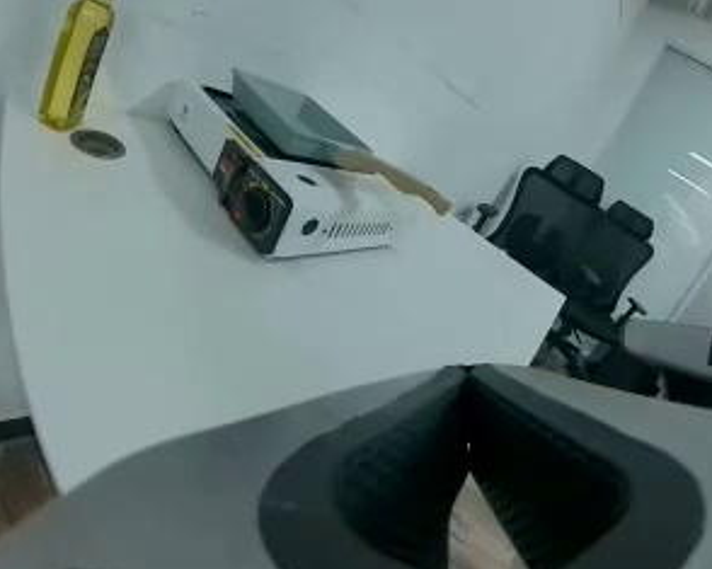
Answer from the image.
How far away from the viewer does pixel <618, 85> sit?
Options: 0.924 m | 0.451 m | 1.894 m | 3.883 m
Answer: 1.894 m
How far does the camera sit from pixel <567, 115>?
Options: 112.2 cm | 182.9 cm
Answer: 182.9 cm
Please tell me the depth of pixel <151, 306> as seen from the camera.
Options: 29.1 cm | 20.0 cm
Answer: 29.1 cm
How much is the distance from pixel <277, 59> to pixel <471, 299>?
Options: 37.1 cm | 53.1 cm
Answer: 53.1 cm
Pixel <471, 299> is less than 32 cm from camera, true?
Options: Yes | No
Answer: No
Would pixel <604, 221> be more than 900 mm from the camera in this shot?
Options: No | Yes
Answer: Yes
